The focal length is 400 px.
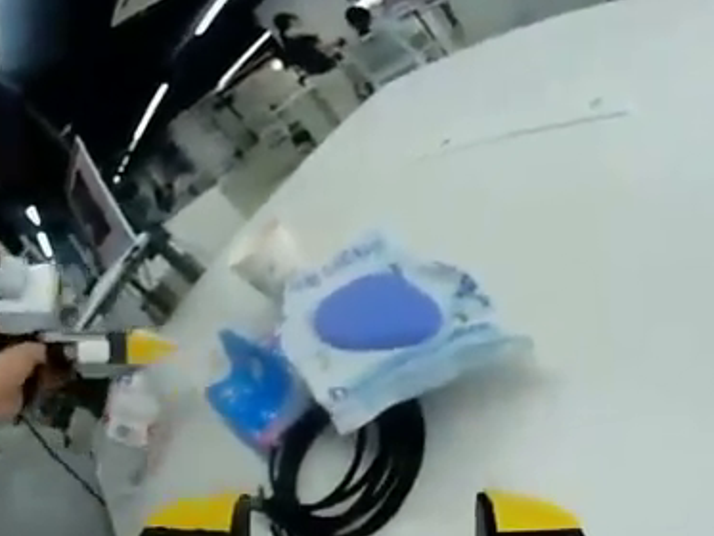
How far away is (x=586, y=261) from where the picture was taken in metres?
0.222

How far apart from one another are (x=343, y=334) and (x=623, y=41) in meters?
0.574

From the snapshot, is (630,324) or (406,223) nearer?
(630,324)

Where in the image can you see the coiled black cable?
(353,479)

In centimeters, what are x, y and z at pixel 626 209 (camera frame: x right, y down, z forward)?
(18.1, -4.5, 22.8)

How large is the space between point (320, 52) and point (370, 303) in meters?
3.721

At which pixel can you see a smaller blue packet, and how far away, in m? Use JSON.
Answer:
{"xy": [253, 389], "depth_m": 0.304}

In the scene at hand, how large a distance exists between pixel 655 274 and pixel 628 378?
0.068 metres

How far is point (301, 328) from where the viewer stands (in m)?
0.265

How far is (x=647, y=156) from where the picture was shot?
247 mm

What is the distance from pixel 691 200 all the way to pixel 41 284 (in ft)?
1.717

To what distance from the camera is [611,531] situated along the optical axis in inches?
4.30

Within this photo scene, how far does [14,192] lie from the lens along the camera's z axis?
3234mm

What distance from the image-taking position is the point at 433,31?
3.255m

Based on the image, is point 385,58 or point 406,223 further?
point 385,58

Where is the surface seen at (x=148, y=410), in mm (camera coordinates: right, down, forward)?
(-216, 142, 358)

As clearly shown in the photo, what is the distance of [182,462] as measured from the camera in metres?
0.335

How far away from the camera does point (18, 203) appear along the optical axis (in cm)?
330.9

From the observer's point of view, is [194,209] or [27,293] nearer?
[27,293]
